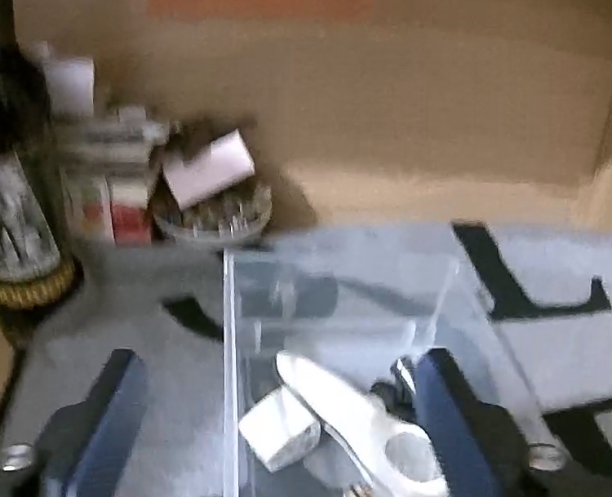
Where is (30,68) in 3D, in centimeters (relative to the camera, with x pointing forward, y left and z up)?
(26.1, 16.9, 11.0)

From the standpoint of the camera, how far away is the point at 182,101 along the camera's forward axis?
0.45 meters

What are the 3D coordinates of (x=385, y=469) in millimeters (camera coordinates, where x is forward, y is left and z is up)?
(230, -40, -110)

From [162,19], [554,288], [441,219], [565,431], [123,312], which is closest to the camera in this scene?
[565,431]

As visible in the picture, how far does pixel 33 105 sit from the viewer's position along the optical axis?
0.27 m

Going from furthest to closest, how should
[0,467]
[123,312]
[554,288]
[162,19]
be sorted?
1. [554,288]
2. [162,19]
3. [123,312]
4. [0,467]

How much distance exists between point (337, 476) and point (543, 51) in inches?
18.25

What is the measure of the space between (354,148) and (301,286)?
0.698 ft

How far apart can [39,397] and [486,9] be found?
1.689 ft

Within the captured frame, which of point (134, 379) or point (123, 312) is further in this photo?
point (123, 312)

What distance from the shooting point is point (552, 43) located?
1.531 ft

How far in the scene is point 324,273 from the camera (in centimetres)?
33.7

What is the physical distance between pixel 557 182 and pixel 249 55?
1.310 feet

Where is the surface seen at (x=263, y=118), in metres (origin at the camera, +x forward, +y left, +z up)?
(0.470, 0.040, 0.125)

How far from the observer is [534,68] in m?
0.48

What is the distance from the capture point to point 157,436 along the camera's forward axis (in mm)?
282

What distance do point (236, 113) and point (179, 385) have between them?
0.865 ft

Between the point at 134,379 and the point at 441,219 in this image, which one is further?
the point at 441,219

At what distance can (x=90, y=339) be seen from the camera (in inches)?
13.12

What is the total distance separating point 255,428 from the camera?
0.860ft

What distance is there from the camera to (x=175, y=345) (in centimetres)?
34.6

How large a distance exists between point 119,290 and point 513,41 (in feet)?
1.48

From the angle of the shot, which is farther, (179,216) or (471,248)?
(471,248)
